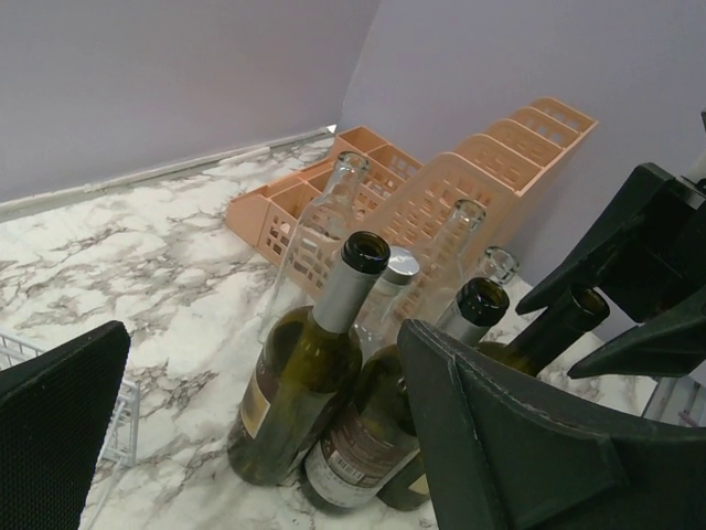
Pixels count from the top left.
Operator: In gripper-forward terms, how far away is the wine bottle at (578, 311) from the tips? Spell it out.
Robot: Nine centimetres.
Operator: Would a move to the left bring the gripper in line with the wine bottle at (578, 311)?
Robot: No.
